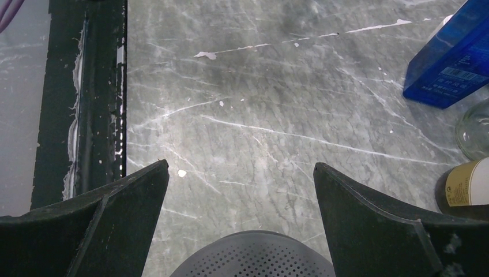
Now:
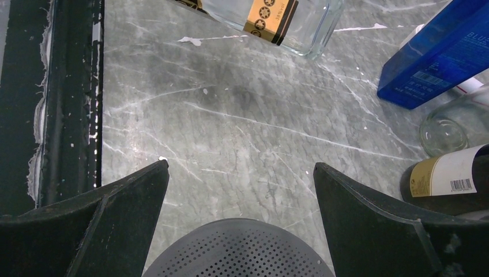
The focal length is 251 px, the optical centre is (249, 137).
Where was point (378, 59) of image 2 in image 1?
[403, 56]
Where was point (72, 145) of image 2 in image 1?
[100, 161]
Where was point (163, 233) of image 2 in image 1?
[184, 245]
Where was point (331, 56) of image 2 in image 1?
[350, 58]
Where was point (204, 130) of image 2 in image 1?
[222, 142]
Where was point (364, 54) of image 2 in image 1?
[387, 53]
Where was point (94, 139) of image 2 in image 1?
[119, 155]
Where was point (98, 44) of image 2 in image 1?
[122, 66]
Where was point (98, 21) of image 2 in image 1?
[122, 45]
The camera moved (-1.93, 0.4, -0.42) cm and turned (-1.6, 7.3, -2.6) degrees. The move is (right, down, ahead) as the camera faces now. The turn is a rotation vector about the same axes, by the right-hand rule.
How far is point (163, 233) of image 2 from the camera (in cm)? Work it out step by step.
Match in image 1: (184, 245)
Lens distortion: small
Without the rotation = (184, 245) rotated by (1.6, -7.3, 2.6) degrees = (145, 237)
Parallax in x = 145 - 163 = -18 px
Pixels from centre = 145 - 249 = -104 px
Depth = (focal length * move right - pixels from centre * move ahead) / parallax = (251 * (-1.93) - (-104) * (-0.42)) / (-18) = (-484.43 - 43.68) / (-18) = -528.11 / (-18) = 29.3 cm
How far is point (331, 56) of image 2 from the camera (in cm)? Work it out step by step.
Match in image 1: (350, 58)
Lens distortion: small
Without the rotation = (350, 58) rotated by (1.6, -7.3, 2.6) degrees = (319, 58)
Parallax in x = 319 - 331 = -12 px
Pixels from centre = 319 - 249 = 70 px
Depth = (focal length * move right - pixels from centre * move ahead) / parallax = (251 * (-1.93) - 70 * (-0.42)) / (-12) = (-484.43 - (-29.4)) / (-12) = -455.03 / (-12) = 37.9 cm
